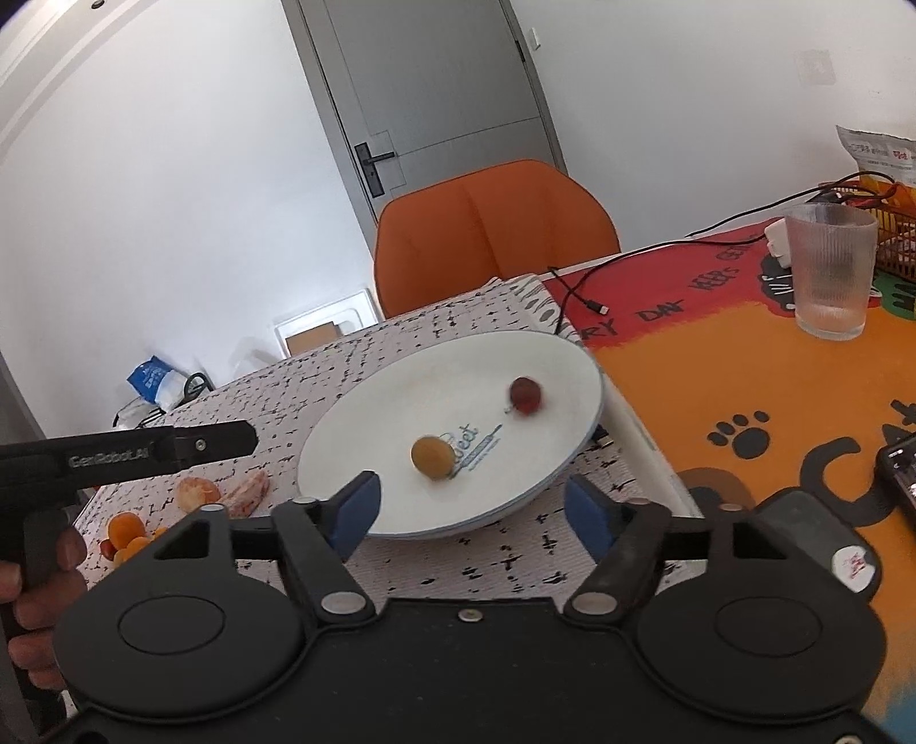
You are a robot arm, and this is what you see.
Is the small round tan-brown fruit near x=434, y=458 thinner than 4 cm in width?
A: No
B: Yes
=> B
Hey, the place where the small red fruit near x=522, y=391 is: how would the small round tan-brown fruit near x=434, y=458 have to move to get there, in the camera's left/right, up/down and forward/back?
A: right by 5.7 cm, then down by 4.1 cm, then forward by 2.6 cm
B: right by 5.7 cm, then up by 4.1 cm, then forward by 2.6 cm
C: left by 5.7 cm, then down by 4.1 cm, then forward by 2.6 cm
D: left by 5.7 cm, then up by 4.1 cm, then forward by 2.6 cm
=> B
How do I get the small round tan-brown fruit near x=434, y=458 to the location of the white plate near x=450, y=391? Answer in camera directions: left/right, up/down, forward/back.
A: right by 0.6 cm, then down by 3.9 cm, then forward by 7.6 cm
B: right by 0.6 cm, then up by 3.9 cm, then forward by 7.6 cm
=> B
